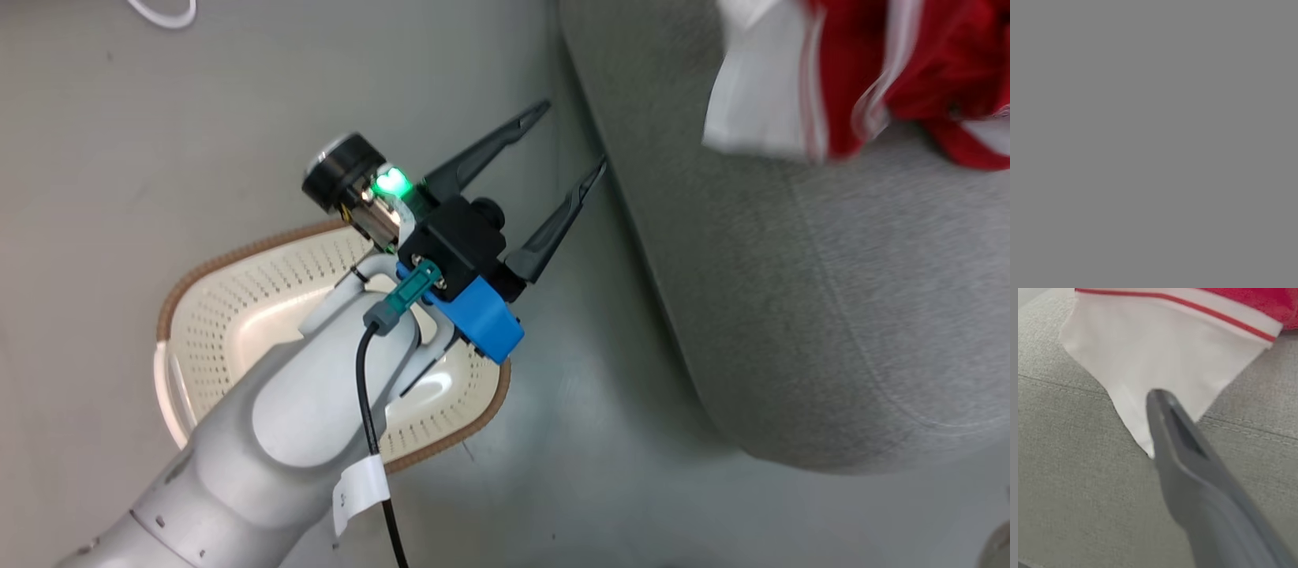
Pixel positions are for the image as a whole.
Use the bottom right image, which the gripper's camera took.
- d(the surface at column 1248, row 523, the surface at column 1091, row 431): 278 mm
- foreground pick, the surface at column 1248, row 523 vs the surface at column 1248, row 409: the surface at column 1248, row 523
- measured distance the surface at column 1039, row 400 to the surface at column 1110, row 542: 142 mm
- camera-to-surface at column 1118, row 455 distance: 338 mm
- the surface at column 1091, row 431 depth estimate: 342 mm
- the surface at column 1081, row 458 depth (from camera): 349 mm
- spatial distance the surface at column 1248, row 409 to the surface at column 1081, row 458: 137 mm
